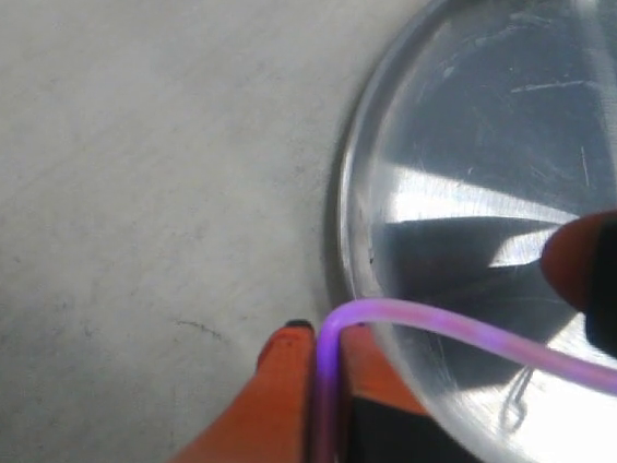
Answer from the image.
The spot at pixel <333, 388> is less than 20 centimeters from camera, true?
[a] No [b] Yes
b
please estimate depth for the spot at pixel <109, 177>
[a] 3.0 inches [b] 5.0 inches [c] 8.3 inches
c
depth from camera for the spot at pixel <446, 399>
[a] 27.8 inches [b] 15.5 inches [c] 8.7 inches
c
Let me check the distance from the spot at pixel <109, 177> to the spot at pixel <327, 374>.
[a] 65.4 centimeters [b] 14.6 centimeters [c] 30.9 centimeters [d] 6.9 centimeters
b
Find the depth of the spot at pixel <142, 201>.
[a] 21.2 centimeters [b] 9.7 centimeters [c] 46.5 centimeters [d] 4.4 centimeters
a
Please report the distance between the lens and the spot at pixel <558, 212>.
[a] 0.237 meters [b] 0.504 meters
a
